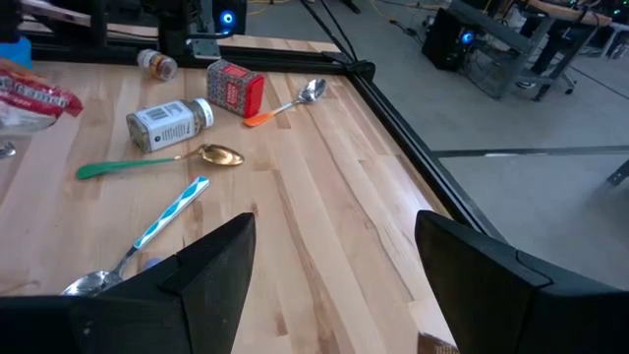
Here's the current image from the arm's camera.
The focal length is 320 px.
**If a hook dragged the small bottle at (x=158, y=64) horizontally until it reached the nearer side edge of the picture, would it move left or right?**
Left

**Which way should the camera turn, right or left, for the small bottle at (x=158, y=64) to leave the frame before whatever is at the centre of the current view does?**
Right

